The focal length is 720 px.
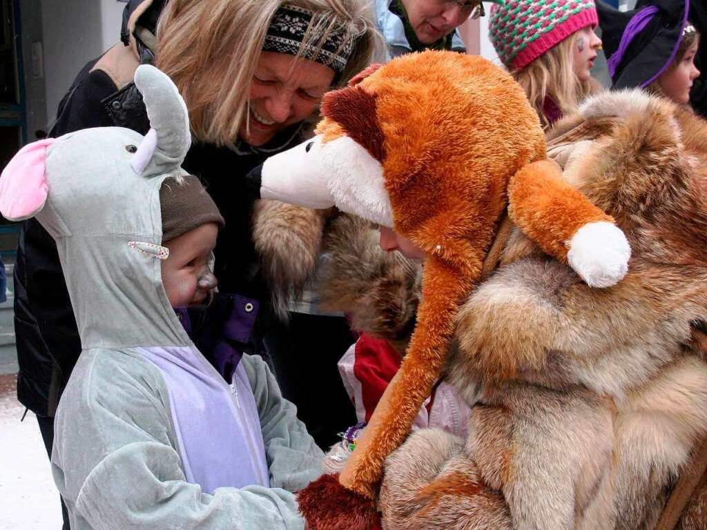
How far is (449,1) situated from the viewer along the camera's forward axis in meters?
2.13

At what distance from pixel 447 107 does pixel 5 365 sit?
4.09m

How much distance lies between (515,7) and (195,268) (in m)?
1.46

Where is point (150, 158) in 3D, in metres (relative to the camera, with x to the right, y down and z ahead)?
(-0.38, -0.20, 1.34)

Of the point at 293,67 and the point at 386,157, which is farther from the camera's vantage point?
the point at 293,67

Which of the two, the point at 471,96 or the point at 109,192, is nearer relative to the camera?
the point at 471,96

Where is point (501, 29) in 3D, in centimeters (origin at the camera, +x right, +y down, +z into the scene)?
(48, -76, 233)

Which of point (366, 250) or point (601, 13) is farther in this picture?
point (601, 13)

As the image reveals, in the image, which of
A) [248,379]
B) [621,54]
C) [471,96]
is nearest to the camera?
[471,96]

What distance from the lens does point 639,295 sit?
982 millimetres

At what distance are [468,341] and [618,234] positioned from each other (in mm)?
252

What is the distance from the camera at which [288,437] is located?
5.03 ft

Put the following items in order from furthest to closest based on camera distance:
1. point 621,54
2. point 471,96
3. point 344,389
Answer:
1. point 621,54
2. point 344,389
3. point 471,96

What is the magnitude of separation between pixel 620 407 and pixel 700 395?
11 centimetres

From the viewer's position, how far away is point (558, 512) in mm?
964

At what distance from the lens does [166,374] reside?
130 cm

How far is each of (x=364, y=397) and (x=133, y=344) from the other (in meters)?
0.58

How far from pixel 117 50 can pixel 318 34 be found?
1.51 feet

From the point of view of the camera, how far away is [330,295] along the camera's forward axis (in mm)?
1519

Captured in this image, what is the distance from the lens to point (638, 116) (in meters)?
1.07

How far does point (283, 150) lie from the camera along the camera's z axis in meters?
1.80

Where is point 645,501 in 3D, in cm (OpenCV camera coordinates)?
(41, 33, 102)

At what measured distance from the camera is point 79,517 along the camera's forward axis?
1248mm
